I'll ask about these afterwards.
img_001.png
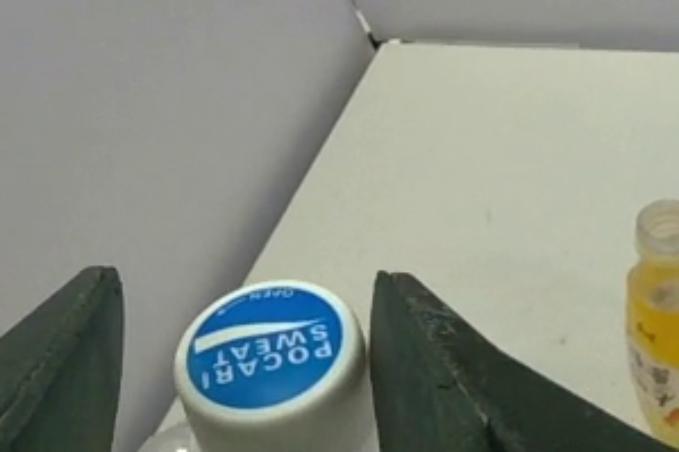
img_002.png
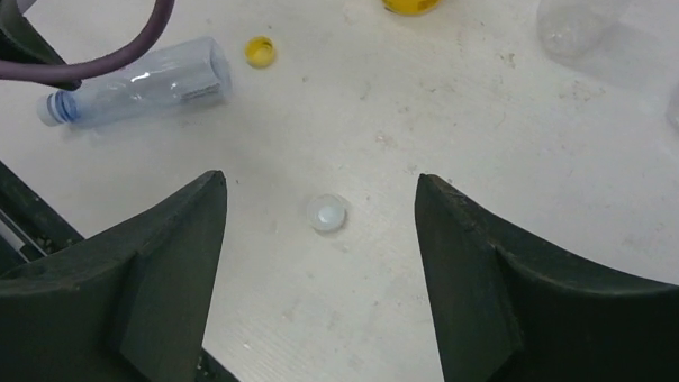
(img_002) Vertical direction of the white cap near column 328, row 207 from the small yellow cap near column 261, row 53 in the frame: down
